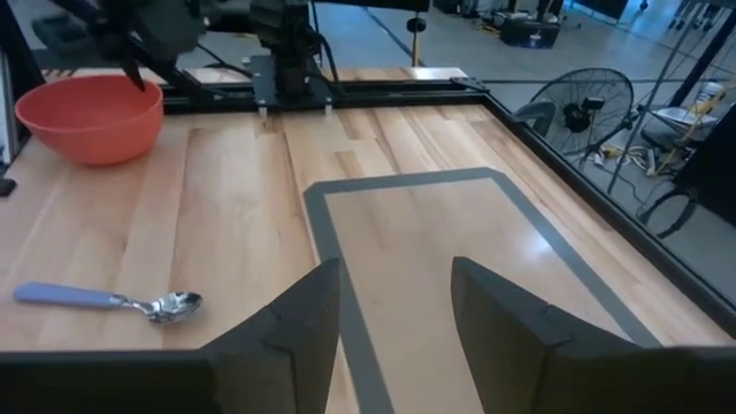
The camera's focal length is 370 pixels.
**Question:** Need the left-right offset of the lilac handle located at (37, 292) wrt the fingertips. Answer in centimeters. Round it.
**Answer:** 30 to the left

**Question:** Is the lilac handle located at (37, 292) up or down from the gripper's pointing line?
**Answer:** down

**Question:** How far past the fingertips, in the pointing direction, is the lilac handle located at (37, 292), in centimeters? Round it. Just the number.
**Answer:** 18

